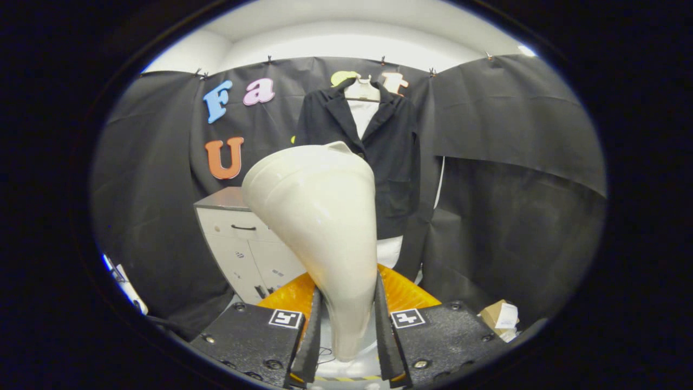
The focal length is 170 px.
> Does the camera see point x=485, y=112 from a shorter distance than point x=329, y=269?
no
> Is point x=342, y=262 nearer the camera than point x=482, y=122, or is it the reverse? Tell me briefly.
Going with point x=342, y=262.
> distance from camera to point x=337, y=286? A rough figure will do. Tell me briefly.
Maybe 0.10m.
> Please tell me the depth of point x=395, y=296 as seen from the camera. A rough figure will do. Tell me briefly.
0.09m or so.
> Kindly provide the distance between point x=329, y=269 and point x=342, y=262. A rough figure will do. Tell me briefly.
roughly 0.01m
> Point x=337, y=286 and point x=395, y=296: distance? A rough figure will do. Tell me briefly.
roughly 0.04m
